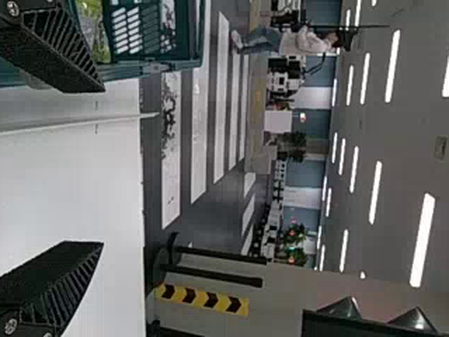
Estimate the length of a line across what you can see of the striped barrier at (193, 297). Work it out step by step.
Physical size ≈ 80.5 cm
Edges: (154, 290), (248, 308)
Size in pixels = √((248 - 154)² + (308 - 290)²) = 96 px
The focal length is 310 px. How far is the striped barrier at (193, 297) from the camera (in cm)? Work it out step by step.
Depth = focal length × physical size / size in pixels = 310 × 80.5 / 96 = 259.9 cm
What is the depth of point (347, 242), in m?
8.099
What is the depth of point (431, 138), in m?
3.758
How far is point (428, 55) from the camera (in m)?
4.042
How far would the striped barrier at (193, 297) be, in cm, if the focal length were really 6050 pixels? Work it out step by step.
Depth = focal length × physical size / size in pixels = 6050 × 80.5 / 96 = 5073.2 cm
